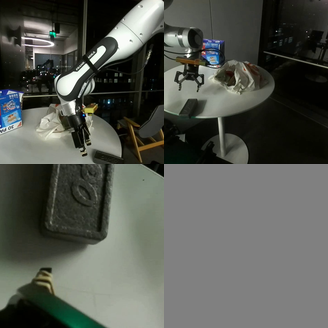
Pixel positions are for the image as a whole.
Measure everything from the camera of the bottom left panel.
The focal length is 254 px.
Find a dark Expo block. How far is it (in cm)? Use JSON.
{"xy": [78, 181], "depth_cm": 19.5}
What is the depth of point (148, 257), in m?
0.230
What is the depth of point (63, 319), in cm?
9.2
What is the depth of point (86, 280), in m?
0.216
